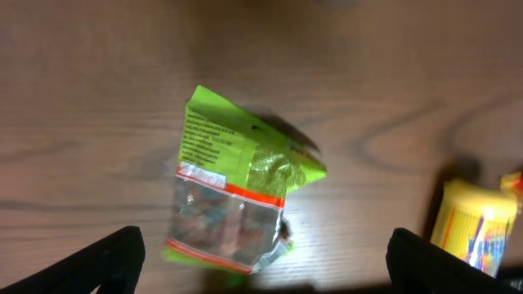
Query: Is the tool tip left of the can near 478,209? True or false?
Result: true
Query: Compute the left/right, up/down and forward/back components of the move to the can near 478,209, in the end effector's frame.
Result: right by 19.5 centimetres, down by 8.2 centimetres and forward by 11.8 centimetres
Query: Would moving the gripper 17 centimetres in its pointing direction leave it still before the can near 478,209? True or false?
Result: false
